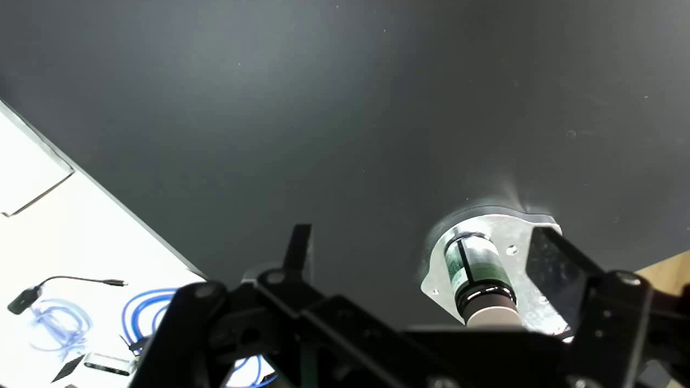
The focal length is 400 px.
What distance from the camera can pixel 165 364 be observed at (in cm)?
8.2

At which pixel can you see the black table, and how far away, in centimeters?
(297, 122), 45.0 centimeters

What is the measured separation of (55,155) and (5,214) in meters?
0.11

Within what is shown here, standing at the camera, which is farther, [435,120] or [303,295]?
[435,120]

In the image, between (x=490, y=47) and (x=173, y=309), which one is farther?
(x=490, y=47)

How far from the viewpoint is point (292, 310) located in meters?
0.10

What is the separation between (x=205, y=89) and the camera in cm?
43.7

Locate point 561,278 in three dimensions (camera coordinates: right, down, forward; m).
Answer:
(0.073, 0.029, 0.135)

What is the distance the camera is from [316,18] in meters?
0.39

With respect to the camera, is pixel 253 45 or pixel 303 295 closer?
pixel 303 295

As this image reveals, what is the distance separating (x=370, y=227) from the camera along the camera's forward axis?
1.697 feet

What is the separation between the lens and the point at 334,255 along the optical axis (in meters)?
0.55

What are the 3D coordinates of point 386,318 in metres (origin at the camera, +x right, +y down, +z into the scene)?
(0.063, 0.188, 0.602)

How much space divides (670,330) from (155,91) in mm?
472

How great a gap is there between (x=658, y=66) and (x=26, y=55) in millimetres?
653

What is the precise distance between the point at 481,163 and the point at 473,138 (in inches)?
1.30

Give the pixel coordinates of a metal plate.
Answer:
(521, 280)

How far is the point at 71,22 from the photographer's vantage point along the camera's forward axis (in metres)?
0.41

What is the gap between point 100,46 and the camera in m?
0.42

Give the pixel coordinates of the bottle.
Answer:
(480, 264)
